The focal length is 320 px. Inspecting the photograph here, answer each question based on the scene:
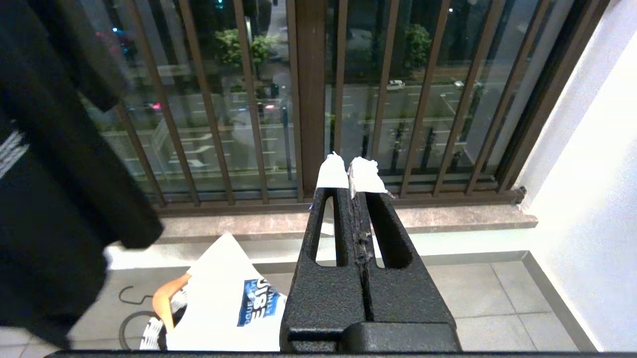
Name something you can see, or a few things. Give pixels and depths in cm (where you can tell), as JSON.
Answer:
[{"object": "window bars", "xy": [306, 102]}, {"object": "laundry basket", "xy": [149, 332]}, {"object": "white garment", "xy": [229, 299], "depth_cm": 89.1}]

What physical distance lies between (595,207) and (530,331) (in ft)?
1.64

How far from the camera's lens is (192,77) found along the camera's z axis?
88.1 centimetres

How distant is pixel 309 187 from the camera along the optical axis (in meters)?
1.15

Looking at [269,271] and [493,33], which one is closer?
[493,33]

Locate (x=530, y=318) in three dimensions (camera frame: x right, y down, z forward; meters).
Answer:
(0.777, 0.522, 1.182)

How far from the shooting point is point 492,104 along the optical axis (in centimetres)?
101.1

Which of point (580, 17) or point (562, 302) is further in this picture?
point (562, 302)

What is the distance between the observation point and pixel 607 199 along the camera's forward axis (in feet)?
3.10

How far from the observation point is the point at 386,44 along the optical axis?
2.731 feet

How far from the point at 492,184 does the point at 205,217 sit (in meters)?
1.09

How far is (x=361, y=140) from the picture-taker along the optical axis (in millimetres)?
1046

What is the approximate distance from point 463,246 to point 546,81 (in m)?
0.67

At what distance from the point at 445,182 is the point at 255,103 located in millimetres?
738

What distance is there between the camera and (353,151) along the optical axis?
3.535ft

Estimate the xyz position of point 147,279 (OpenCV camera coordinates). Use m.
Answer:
(-0.694, 0.407, 1.283)

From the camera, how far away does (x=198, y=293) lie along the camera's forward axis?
0.90m
